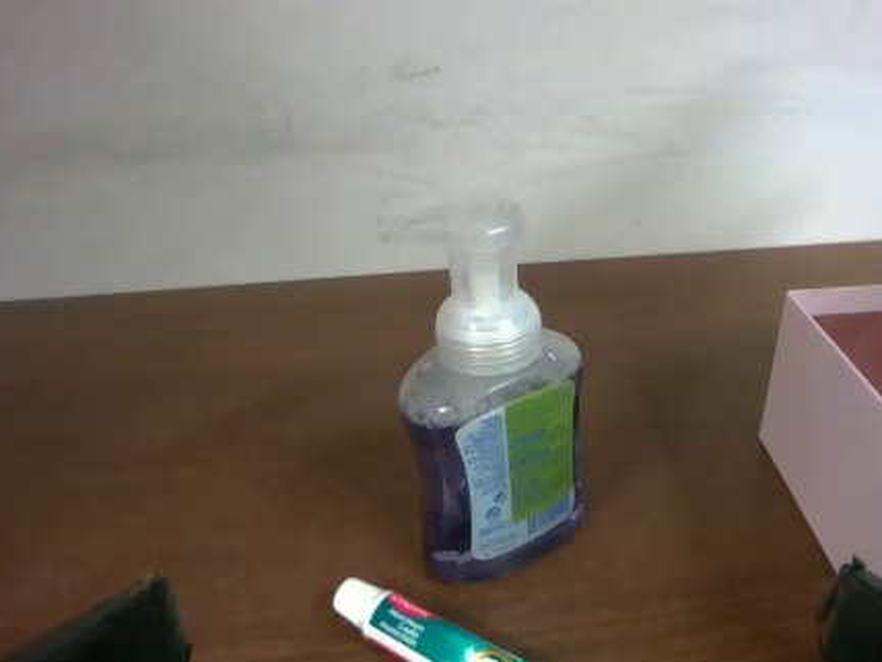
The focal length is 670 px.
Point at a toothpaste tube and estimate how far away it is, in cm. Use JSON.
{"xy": [456, 652], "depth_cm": 25.7}
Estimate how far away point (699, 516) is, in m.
0.34
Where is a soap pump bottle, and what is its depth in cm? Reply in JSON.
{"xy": [493, 384], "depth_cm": 25.5}
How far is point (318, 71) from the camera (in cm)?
52.4
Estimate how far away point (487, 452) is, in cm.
26.4
